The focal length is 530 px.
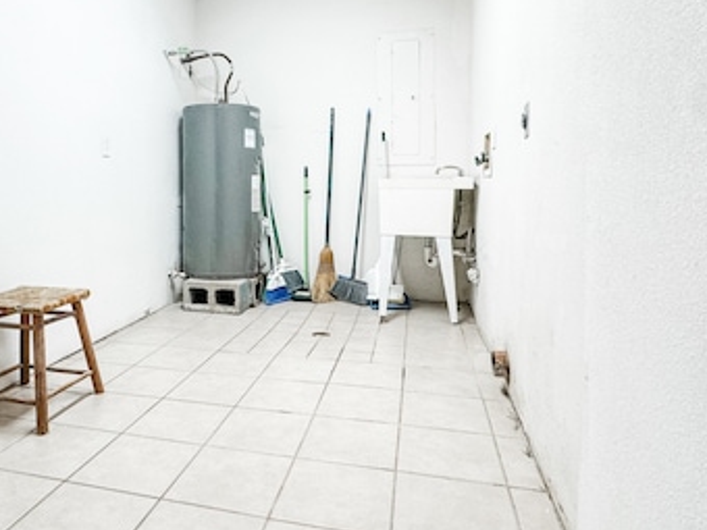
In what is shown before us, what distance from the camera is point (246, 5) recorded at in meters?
3.91

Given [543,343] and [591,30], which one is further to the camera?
[543,343]

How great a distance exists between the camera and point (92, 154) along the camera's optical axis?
2639mm

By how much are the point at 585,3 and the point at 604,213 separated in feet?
1.60

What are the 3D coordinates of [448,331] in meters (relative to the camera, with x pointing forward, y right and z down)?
(3.37, 0.52, 0.37)

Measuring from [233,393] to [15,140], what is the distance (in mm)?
1449

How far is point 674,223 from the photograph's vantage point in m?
0.86

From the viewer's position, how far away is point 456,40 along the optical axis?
3862mm

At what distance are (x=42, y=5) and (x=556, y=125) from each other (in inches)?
87.9

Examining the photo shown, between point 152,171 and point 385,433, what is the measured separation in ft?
7.56

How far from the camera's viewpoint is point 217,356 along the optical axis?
8.75 ft

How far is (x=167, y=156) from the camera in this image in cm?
352

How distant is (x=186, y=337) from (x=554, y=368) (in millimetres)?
2026

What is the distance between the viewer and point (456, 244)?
13.1 ft

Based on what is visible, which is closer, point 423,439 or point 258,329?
point 423,439

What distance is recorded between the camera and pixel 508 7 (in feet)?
7.33

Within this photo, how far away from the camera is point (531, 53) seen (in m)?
1.80

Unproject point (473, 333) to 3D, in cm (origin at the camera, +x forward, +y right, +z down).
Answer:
(334, 66, 37)

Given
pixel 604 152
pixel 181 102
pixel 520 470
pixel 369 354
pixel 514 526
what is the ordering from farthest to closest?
pixel 181 102, pixel 369 354, pixel 520 470, pixel 514 526, pixel 604 152

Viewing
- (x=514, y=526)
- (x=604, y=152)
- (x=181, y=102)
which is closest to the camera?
(x=604, y=152)

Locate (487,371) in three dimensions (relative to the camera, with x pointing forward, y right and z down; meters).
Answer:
(2.66, 0.58, 0.46)

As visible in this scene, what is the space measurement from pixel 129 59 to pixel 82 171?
860mm

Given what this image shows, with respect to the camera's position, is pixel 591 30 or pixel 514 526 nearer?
pixel 591 30
